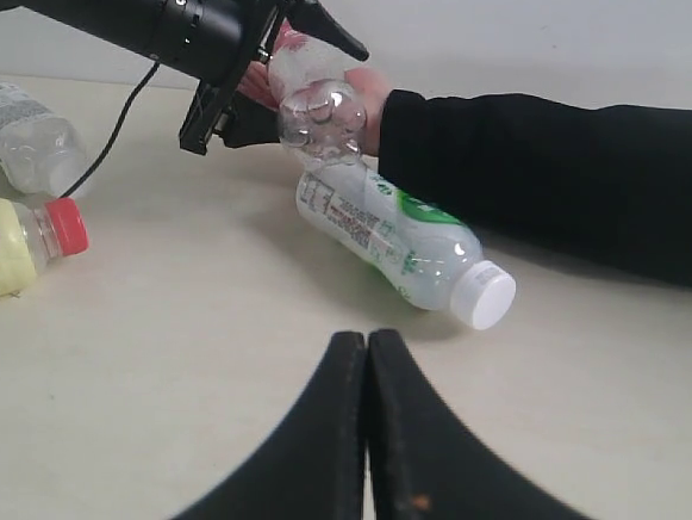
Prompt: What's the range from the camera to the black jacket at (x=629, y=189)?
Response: 0.401 m.

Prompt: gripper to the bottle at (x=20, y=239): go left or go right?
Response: Left.

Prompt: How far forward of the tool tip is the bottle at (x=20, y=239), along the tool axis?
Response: 0.257 m.

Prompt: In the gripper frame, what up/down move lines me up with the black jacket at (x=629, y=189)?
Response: 0.052 m down.

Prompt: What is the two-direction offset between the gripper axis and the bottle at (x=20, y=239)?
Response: 0.219 m left; 0.077 m down.

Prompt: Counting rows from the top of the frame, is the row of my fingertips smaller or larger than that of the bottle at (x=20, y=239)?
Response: Larger.

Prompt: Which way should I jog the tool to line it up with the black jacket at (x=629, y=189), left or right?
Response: Right.

